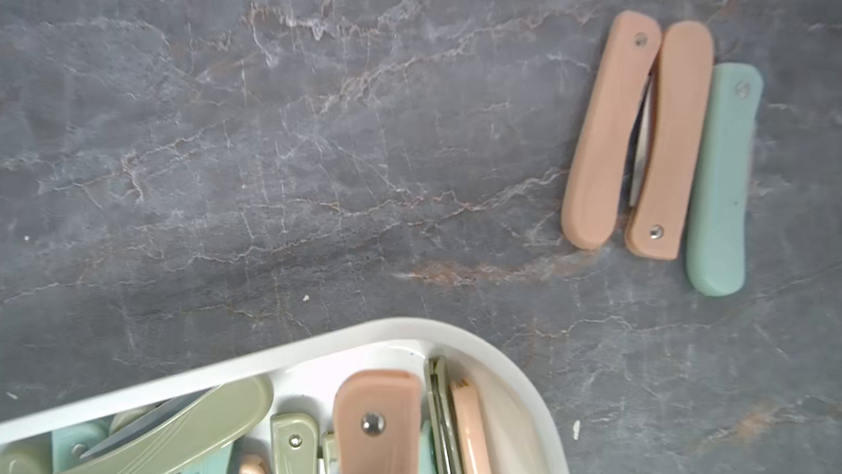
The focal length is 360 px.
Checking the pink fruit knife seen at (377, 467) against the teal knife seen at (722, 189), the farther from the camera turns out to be the teal knife.
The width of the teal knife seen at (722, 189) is 2.3 cm.
